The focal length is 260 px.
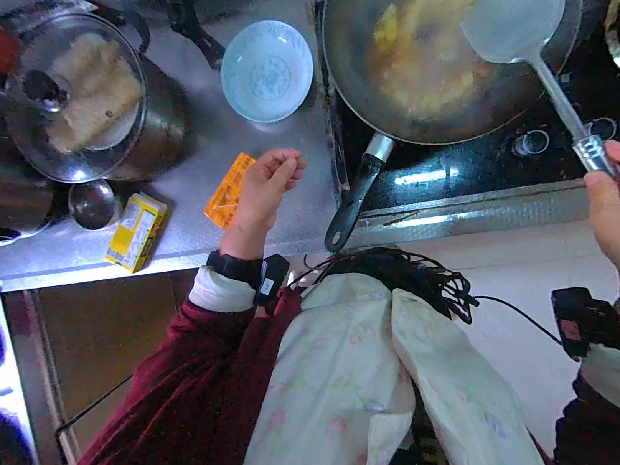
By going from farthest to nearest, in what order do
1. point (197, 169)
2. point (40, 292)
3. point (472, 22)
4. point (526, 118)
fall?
point (40, 292)
point (197, 169)
point (526, 118)
point (472, 22)

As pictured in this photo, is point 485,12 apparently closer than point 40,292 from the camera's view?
Yes

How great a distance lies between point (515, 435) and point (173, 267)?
0.65 meters

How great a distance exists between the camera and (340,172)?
501mm

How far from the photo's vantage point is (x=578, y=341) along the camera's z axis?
10.43 inches

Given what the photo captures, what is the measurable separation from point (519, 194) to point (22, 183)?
102.1 centimetres

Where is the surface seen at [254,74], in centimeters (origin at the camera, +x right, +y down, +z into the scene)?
(-10.6, -30.4, 50.3)

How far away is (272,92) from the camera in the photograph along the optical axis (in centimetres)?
50.7

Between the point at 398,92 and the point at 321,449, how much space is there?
0.44 meters

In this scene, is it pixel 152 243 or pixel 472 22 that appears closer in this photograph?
pixel 472 22

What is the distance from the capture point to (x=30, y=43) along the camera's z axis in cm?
47.9

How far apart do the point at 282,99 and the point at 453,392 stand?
0.51 meters

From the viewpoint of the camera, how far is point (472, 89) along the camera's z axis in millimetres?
380

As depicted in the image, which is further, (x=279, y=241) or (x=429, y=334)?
(x=279, y=241)

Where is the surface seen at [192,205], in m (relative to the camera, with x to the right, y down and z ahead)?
(-0.258, -0.060, 0.576)

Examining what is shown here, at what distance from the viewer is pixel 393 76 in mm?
401

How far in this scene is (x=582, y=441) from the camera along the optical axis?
0.27 meters

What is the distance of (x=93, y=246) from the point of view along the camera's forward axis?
1.996 feet

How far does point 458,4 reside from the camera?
14.60 inches

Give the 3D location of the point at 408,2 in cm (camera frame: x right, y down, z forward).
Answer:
(14.3, -33.3, 38.0)

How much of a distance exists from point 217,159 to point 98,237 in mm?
331

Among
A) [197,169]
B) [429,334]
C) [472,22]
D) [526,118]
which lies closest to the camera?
[429,334]

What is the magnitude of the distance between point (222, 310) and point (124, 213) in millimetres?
380
